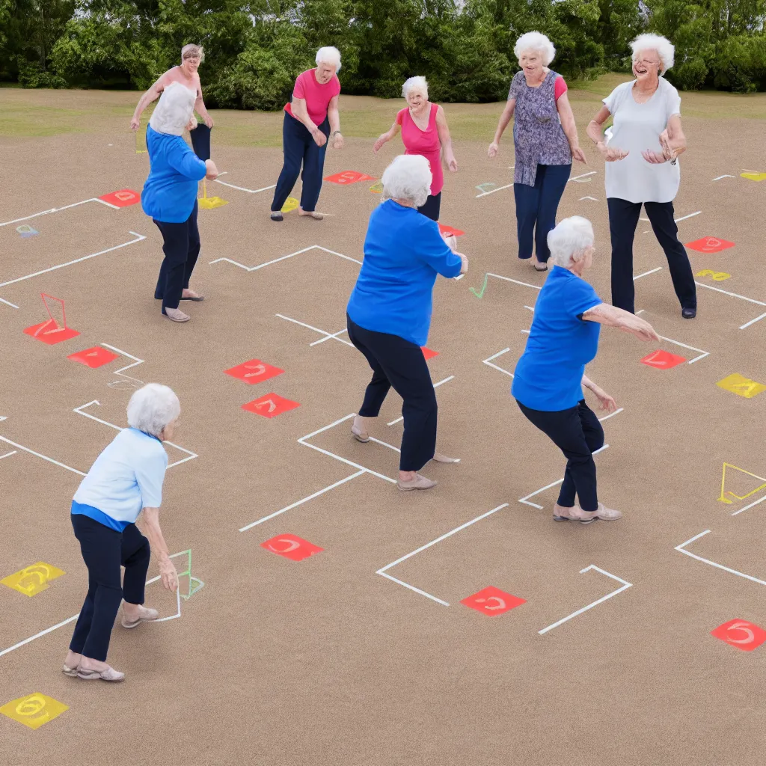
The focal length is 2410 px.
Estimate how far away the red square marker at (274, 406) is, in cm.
1444.3
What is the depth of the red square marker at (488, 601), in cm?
1136.9
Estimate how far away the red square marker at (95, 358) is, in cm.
1537.5
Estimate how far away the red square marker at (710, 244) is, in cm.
1853.3
